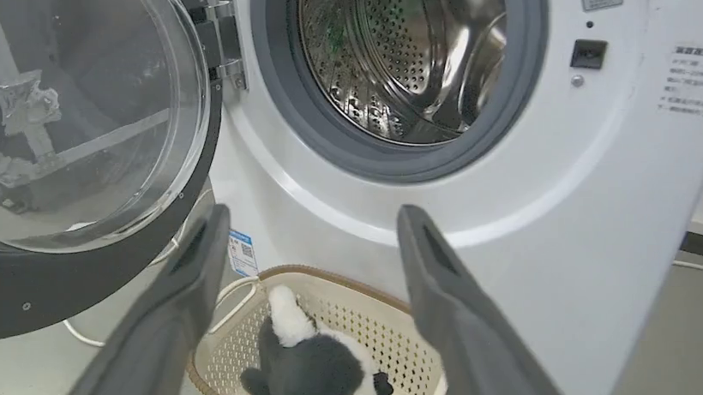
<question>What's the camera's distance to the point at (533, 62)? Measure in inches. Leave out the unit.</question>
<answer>14.7</answer>
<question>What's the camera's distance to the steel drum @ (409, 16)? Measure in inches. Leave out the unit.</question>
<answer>30.2</answer>
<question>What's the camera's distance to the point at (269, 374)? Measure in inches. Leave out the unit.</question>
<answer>22.2</answer>
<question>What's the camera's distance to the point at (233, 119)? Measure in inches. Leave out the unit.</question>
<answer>23.9</answer>
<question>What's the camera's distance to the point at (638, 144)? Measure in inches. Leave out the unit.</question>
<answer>13.5</answer>
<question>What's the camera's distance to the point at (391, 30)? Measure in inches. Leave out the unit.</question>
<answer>30.5</answer>
